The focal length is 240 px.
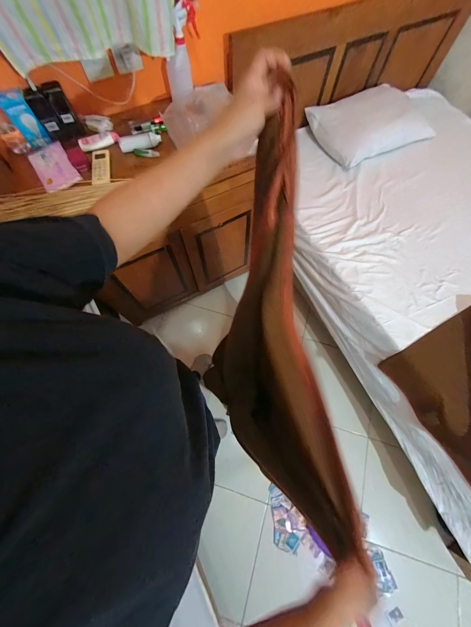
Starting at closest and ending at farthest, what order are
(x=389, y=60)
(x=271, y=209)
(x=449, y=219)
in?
(x=271, y=209) → (x=449, y=219) → (x=389, y=60)

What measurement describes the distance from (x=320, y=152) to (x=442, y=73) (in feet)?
3.107

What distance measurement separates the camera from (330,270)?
0.926 m

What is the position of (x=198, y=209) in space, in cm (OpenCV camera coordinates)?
(-12.8, -36.3, 83.2)

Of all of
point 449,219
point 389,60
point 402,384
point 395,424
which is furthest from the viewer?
point 389,60

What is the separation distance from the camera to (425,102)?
1218mm

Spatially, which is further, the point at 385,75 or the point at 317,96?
the point at 385,75

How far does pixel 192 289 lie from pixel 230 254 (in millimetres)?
281

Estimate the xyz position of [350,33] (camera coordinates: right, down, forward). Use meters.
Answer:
(0.450, -1.099, 0.936)

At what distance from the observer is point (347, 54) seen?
993mm

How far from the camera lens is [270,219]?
412 mm

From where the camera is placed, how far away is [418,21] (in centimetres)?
101.2

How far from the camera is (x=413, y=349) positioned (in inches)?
31.23

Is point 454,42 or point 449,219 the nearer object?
point 449,219

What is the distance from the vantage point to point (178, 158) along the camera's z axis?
30.7 centimetres

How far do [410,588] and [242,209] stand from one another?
5.405 feet

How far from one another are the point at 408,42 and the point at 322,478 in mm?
1777

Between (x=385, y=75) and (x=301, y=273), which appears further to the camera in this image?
(x=385, y=75)

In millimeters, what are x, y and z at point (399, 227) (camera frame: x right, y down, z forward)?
(674, -354, 979)

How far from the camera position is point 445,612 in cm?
89.7

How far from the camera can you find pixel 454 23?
1105 mm

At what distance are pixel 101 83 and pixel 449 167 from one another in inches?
58.23

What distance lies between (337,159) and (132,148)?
87.5 centimetres
